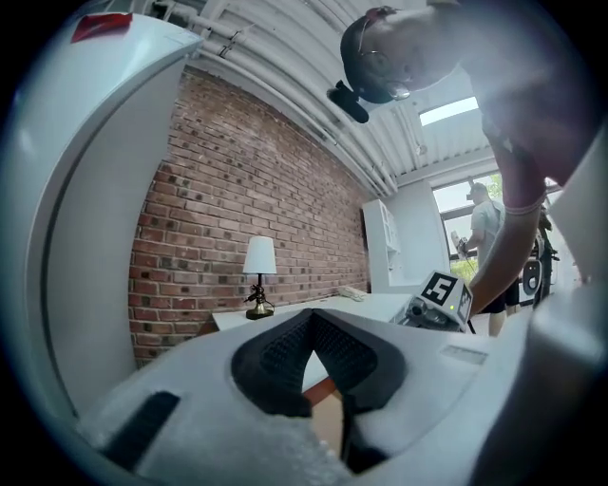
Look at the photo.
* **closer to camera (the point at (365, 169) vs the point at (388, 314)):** point at (388, 314)
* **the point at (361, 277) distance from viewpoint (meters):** 1.75
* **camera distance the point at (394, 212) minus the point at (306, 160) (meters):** 1.43
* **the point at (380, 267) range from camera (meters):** 1.74
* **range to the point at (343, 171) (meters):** 1.99
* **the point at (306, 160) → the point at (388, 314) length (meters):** 1.49
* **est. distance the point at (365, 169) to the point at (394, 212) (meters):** 1.22
